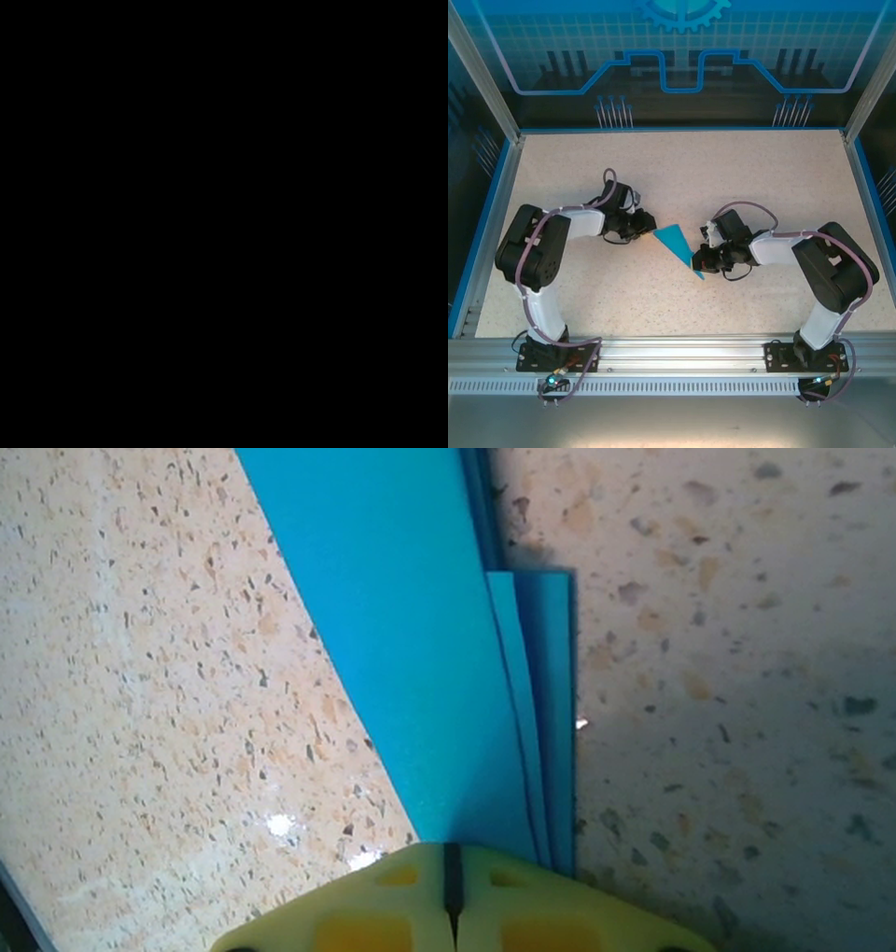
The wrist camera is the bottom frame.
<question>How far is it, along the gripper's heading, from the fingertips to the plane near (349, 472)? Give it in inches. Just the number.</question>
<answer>0.8</answer>
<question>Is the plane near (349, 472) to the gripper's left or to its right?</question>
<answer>left</answer>
